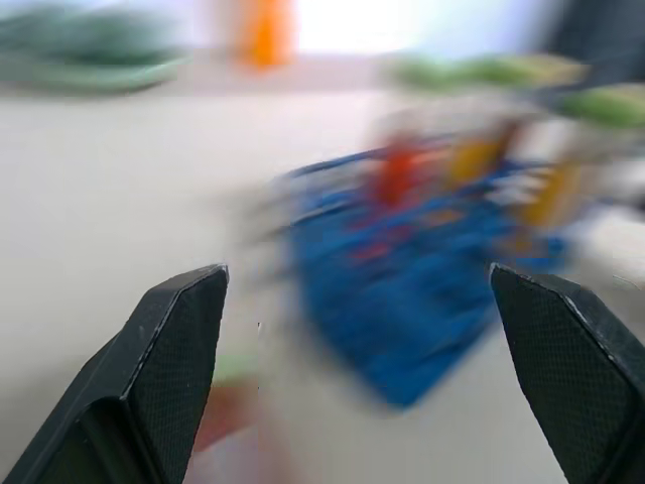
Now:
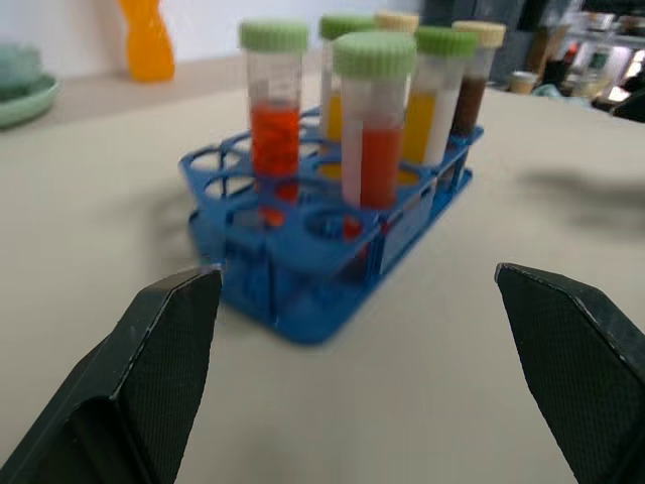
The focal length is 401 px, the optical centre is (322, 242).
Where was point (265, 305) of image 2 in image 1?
[344, 348]
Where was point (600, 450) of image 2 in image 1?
on the gripper
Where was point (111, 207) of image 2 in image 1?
[208, 195]
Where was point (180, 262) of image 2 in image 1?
[265, 274]
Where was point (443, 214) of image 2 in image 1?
hidden
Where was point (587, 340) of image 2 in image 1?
on the gripper
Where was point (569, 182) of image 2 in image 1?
out of view
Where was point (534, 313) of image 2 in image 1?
on the gripper
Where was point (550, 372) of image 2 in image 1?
on the gripper
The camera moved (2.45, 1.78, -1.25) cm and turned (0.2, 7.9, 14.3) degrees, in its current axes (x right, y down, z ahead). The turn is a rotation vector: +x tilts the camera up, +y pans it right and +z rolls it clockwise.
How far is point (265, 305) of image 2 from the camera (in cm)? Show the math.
In image 1: (344, 348)
Lens distortion: small
Without the rotation = (344, 348) rotated by (-0.2, -7.9, -14.3) degrees = (315, 347)
Parallax in x = 315 - 265 = 50 px
Pixels from centre = 315 - 322 = -7 px
Depth = (focal length * move right - pixels from centre * move ahead) / parallax = (401 * 2.45 - (-7) * (-1.25)) / 50 = (982.45 - 8.75) / 50 = 973.7 / 50 = 19.5 cm
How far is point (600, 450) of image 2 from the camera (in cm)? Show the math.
In image 1: it moves with the camera, so can't triangulate
Depth ~ 6.5 cm
